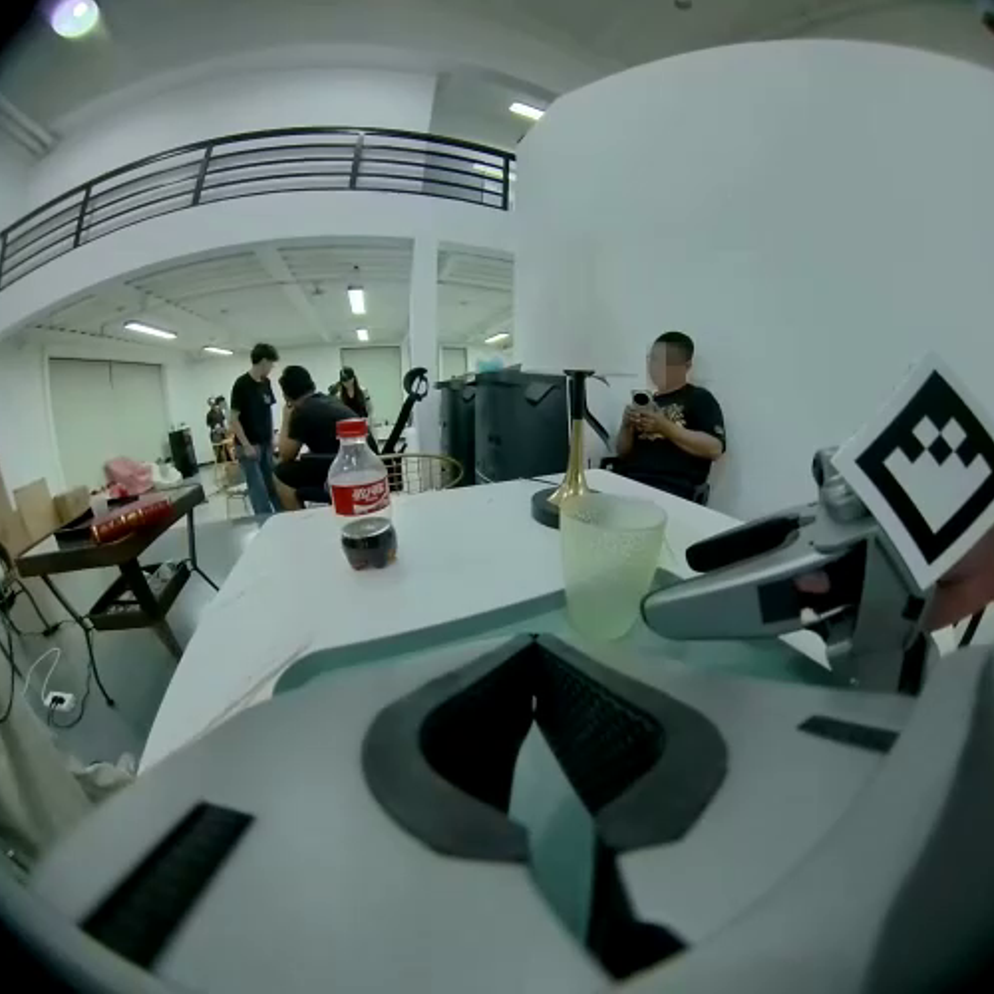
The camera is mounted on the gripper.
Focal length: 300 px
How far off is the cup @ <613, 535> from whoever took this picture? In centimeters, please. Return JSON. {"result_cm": 17.9}
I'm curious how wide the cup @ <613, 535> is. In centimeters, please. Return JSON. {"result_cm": 6.5}
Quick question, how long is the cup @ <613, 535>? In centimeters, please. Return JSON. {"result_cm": 11.4}
